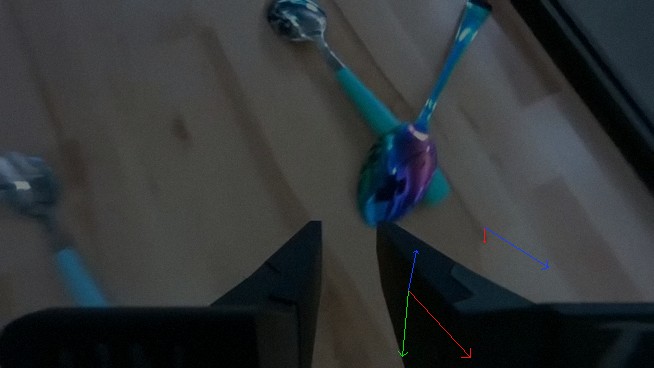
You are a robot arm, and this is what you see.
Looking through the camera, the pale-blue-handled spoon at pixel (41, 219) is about 19 cm away.
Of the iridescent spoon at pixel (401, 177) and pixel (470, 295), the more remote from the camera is the iridescent spoon at pixel (401, 177).
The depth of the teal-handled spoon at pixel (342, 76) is 23 cm.
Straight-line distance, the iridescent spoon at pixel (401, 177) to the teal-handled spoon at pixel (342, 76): 8 cm.
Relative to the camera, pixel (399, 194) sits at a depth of 20 cm.
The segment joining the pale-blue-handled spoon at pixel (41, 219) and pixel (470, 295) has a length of 24 cm.
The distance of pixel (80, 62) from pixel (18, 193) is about 10 cm.
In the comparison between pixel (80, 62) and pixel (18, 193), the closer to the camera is pixel (18, 193).
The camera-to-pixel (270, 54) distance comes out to 24 cm.
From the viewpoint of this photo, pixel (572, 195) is 23 cm away.
